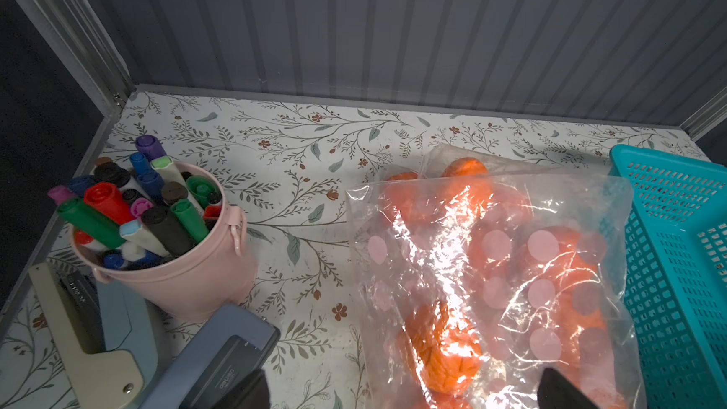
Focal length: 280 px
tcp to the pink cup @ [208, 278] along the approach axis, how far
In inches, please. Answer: That'd be 4.9 in.
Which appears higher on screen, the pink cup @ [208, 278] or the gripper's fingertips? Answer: In the picture, the pink cup @ [208, 278] appears higher than the gripper's fingertips.
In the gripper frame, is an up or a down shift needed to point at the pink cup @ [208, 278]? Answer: Move down.
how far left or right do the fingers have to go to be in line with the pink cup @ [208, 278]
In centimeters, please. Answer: Maybe 15.8 cm left.
